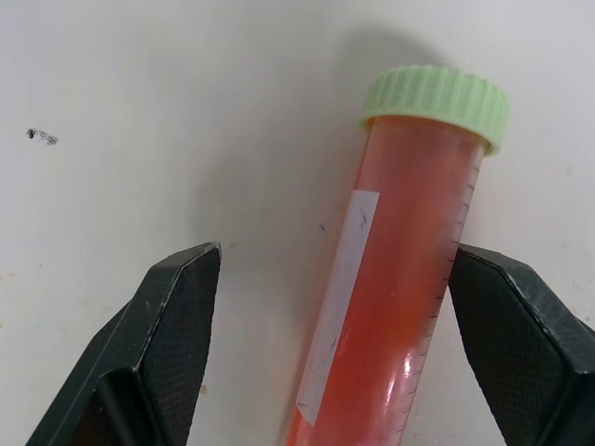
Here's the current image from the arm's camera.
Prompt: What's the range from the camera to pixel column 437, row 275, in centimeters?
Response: About 9.0cm from the camera.

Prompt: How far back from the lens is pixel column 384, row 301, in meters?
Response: Close to 0.089m.

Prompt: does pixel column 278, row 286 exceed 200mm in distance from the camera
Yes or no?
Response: no

